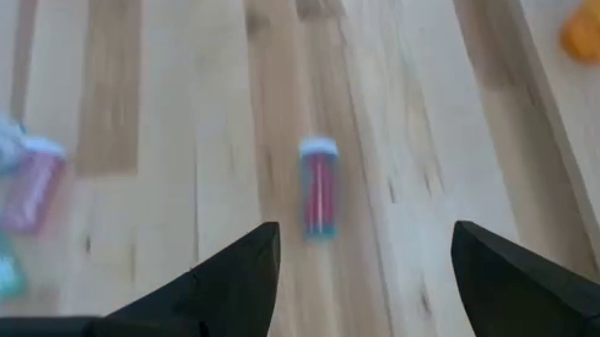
Query: how long is the white-capped pink vial at (x=41, y=169) actually, not in the image
A. 6.6 cm
B. 14.8 cm
C. 9.9 cm
D. 4.5 cm
Result: A. 6.6 cm
